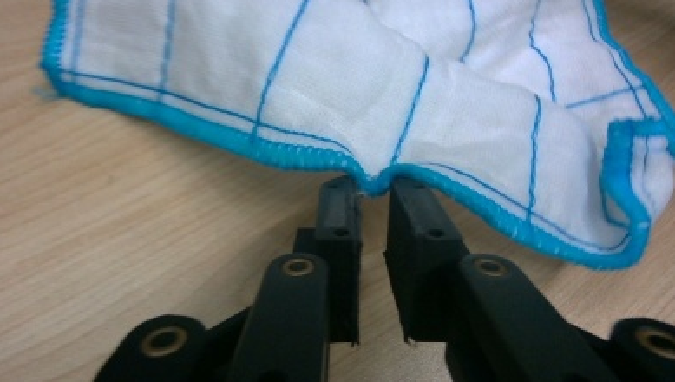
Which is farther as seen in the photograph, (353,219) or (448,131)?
(448,131)

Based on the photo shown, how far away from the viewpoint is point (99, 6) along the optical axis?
0.12 m

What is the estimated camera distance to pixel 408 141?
0.12 meters

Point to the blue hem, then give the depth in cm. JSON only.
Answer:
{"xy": [255, 134], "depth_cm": 11.4}

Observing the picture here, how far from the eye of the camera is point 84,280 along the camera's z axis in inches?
4.36

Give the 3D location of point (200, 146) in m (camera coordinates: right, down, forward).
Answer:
(-0.051, -0.017, 0.141)

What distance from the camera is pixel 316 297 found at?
0.06 m

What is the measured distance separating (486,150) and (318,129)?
0.05 metres

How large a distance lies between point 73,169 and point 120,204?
0.074ft

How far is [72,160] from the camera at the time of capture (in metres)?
0.13

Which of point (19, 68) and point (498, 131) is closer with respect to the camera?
point (498, 131)

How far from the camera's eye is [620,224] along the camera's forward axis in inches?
4.68

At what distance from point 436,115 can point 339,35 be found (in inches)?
1.58

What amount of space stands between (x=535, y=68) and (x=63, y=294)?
0.20 meters

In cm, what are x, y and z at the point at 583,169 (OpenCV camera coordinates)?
(7.9, -0.7, 12.1)

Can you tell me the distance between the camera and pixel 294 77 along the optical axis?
0.12 m

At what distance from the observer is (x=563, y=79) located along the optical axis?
167 millimetres
